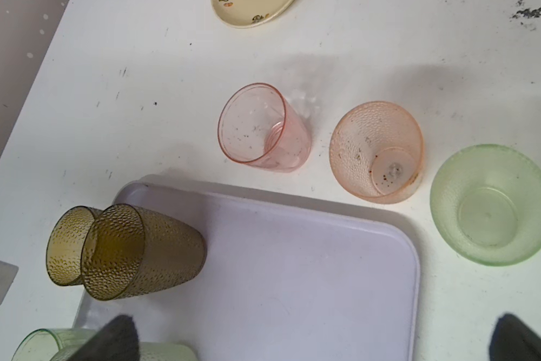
The camera sees the tray at (293, 315) at a depth of 34 cm.
From the hand's current position, the tray at (293, 315) is to the left.
